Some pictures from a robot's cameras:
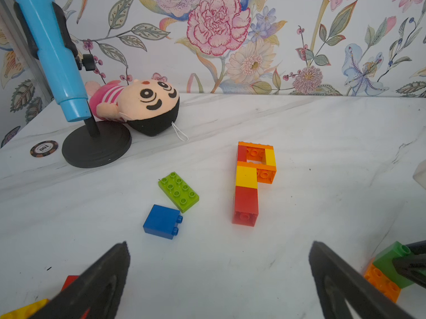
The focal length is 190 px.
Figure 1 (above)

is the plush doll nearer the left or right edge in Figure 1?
left
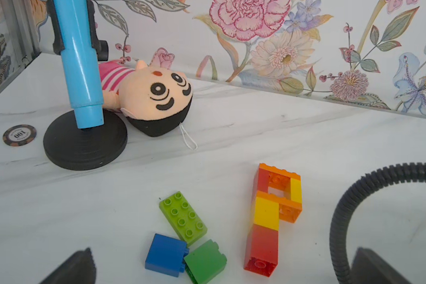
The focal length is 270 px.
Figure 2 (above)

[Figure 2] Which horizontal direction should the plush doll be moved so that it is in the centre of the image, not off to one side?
right
